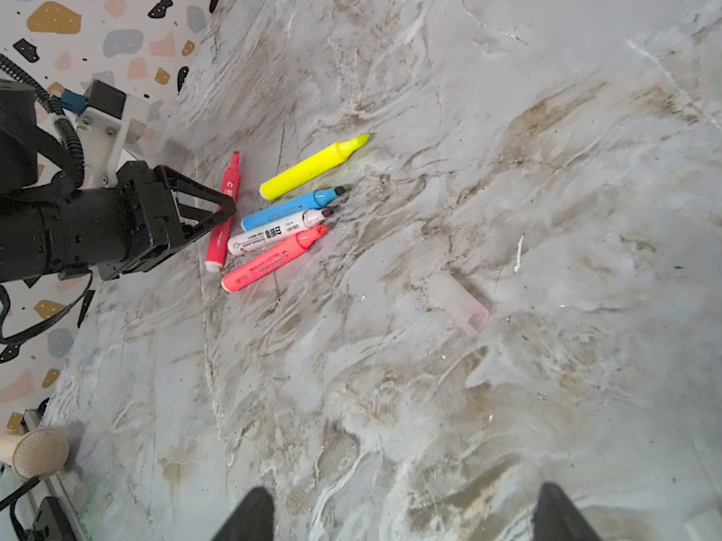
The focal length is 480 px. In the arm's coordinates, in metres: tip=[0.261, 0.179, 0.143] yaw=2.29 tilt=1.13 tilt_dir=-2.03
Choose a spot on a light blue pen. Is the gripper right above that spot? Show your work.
Light blue pen: at (321, 198)
Where the gripper would land: (622, 525)
Offset right in the picture ≈ -0.171 m
Offset up in the picture ≈ 0.200 m
Picture right, in the arm's axes = (cos(yaw), sin(yaw)) = (cos(2.29), sin(2.29)) = (-0.659, 0.752)
Picture up, in the arm's axes = (-sin(yaw), cos(yaw)) = (-0.752, -0.659)
Move = offset right × picture right + offset up × picture up = -0.171 × (-0.659, 0.752) + 0.200 × (-0.752, -0.659) = (-0.038, -0.260) m
Goal = tip + move = (0.261, 0.179) + (-0.038, -0.260) = (0.223, -0.081) m
Distance to move = √((-0.038)² + (-0.260)²) = 0.263 m
Lined up (within 0.02 m)? 0.263 ≥ 0.02, so no
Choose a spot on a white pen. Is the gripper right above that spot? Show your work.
White pen: at (268, 234)
Where the gripper would land: (622, 525)
Offset right in the picture ≈ -0.229 m
Offset up in the picture ≈ 0.191 m
Picture right, in the arm's axes = (cos(yaw), sin(yaw)) = (cos(2.29), sin(2.29)) = (-0.659, 0.752)
Picture up, in the arm's axes = (-sin(yaw), cos(yaw)) = (-0.752, -0.659)
Move = offset right × picture right + offset up × picture up = -0.229 × (-0.659, 0.752) + 0.191 × (-0.752, -0.659) = (0.007, -0.298) m
Goal = tip + move = (0.261, 0.179) + (0.007, -0.298) = (0.268, -0.119) m
Distance to move = √(0.007² + (-0.298)²) = 0.298 m
Lined up (within 0.02 m)? 0.298 ≥ 0.02, so no
